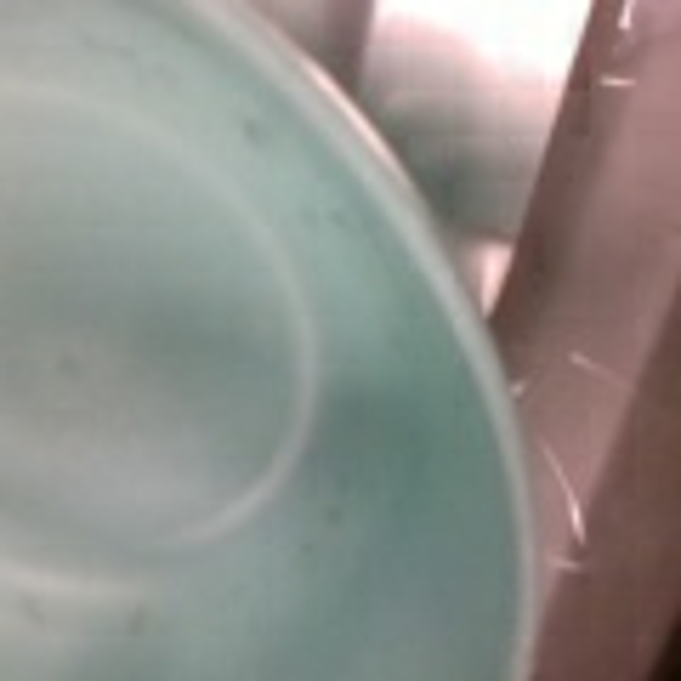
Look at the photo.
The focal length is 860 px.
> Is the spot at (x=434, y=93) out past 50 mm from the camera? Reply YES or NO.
YES
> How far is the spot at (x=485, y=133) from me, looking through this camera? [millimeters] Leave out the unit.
103
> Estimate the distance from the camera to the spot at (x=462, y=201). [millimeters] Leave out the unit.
105
